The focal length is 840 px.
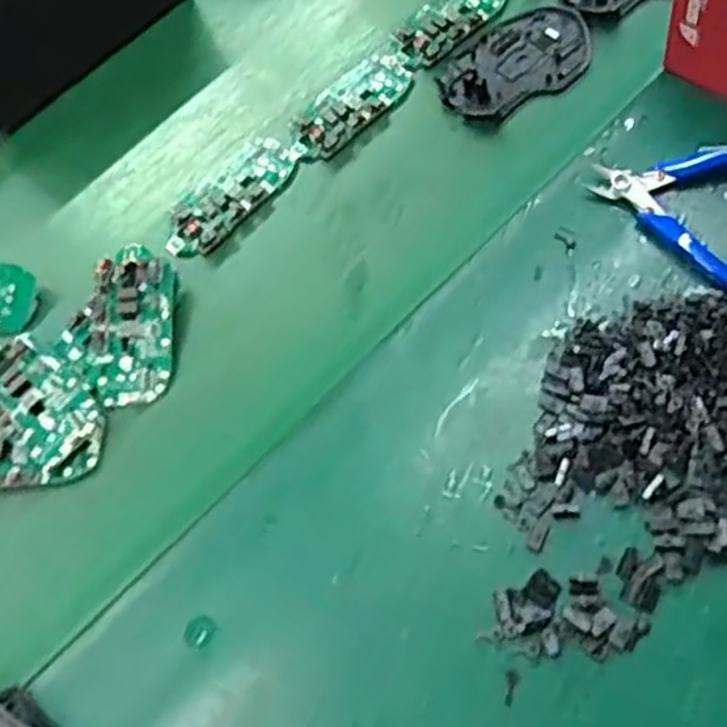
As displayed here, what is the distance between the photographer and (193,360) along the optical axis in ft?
1.673

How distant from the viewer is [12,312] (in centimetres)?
54.8

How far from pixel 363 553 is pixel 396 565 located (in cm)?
1.8

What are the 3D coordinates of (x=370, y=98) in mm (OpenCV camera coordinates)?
(5, -184, 563)

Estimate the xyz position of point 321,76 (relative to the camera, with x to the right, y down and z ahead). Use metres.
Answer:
(-0.030, -0.205, 0.581)

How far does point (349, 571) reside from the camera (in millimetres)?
439

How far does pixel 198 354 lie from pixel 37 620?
6.18 inches

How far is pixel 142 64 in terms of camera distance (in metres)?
0.741

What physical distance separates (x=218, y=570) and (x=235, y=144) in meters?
0.283

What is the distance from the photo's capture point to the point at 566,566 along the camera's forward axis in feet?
1.363

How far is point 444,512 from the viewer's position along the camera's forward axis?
0.440 m

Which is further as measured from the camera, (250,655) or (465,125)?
(465,125)

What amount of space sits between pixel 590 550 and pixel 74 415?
0.966 feet

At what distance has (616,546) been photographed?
1.356ft

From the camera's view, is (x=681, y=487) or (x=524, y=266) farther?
(x=524, y=266)

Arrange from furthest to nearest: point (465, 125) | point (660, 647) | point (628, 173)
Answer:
point (465, 125) → point (628, 173) → point (660, 647)

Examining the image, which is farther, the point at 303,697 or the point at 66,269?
the point at 66,269

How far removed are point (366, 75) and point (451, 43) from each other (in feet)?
0.211

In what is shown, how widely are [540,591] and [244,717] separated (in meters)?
0.150

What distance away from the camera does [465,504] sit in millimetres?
439

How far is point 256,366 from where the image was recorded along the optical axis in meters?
0.497

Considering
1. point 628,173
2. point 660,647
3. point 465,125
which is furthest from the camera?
point 465,125

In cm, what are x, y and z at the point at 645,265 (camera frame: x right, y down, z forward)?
(16.4, -5.8, 47.2)
